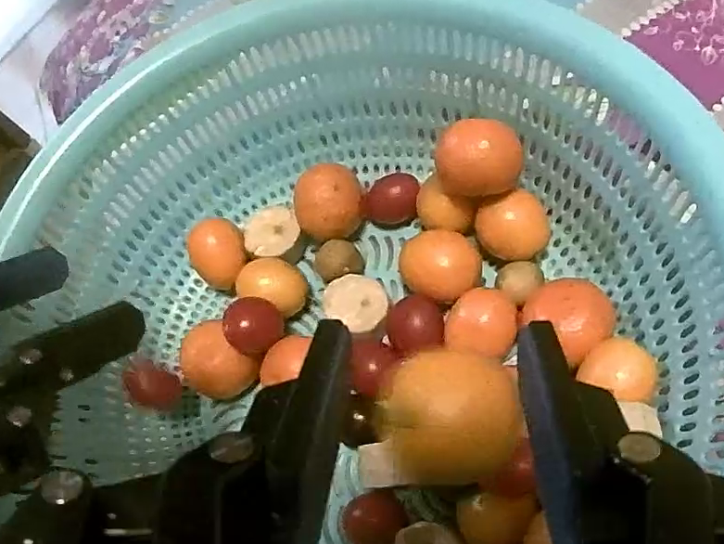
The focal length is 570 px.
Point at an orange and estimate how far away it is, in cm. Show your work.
Position in the image: (436, 261)
Opposite edges: (407, 287), (470, 243)
Span in pixels = √((470 − 407)² + (287 − 243)²) = 77 px
True span ≈ 3.7 cm
Depth = focal length × true span / span in pixels = 570 × 3.7 / 77 = 27.4 cm
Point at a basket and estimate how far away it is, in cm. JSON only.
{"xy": [704, 265], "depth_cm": 19.1}
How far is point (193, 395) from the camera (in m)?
0.281
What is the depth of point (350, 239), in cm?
31.2
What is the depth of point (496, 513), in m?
0.204
